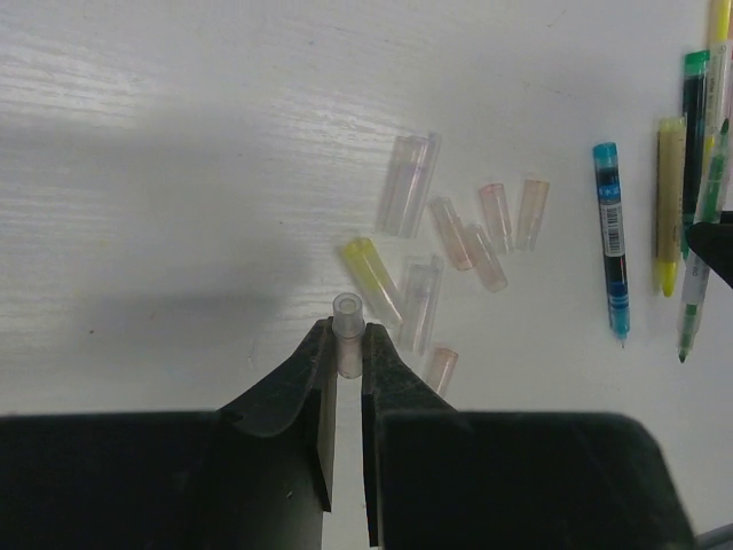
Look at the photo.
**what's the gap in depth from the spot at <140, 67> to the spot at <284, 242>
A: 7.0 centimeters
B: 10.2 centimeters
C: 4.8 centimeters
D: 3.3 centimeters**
D

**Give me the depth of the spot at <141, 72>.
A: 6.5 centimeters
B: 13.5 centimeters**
B

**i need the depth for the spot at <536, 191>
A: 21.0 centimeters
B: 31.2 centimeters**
A

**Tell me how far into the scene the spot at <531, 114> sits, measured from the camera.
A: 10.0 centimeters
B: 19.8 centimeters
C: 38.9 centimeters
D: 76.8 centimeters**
B

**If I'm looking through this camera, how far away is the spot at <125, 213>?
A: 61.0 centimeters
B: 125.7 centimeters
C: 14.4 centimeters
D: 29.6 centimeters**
C

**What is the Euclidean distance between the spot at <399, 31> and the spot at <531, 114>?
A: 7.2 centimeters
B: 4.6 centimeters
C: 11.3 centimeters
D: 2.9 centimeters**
A

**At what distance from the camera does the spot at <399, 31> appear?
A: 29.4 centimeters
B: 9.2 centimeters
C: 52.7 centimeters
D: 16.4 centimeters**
D

